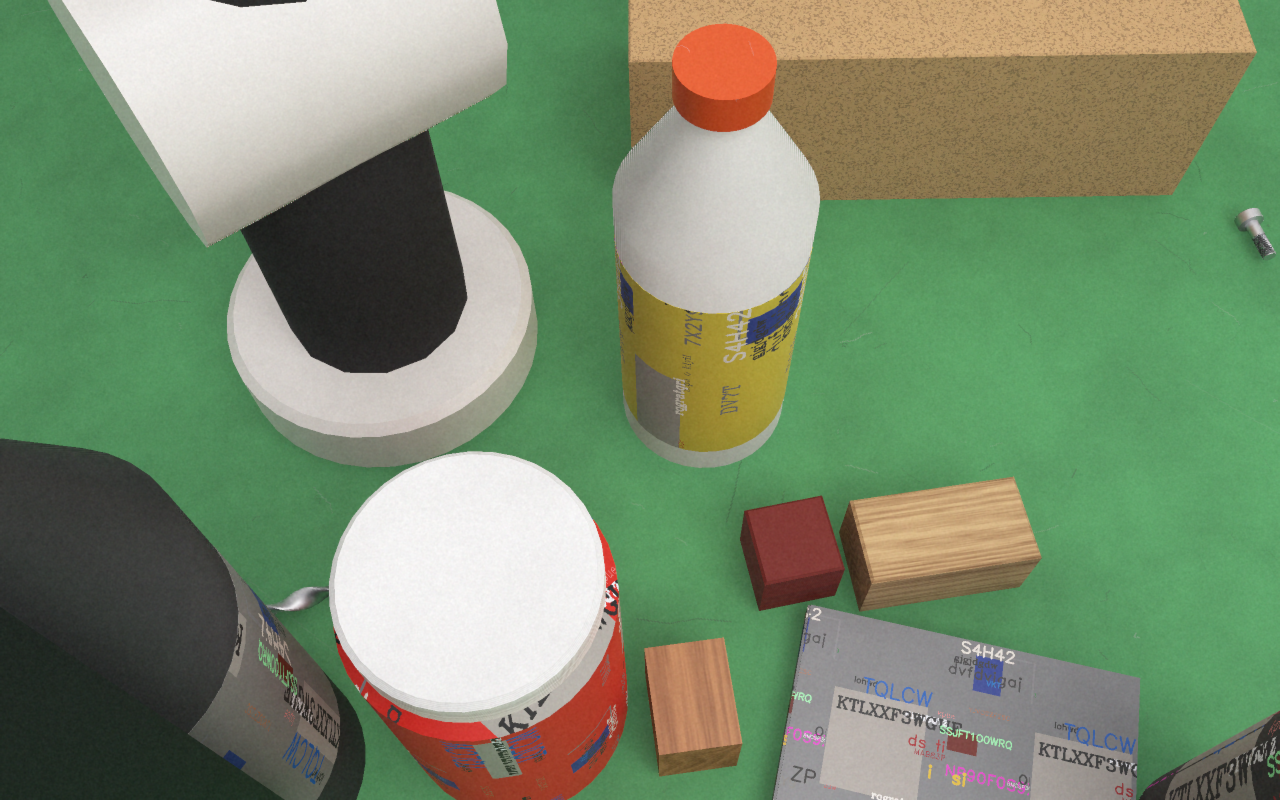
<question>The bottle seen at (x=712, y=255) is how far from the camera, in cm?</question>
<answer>36.5</answer>
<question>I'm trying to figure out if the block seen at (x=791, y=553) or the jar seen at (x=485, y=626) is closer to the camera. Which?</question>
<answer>jar</answer>
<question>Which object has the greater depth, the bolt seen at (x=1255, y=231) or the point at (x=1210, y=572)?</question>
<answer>bolt seen at (x=1255, y=231)</answer>
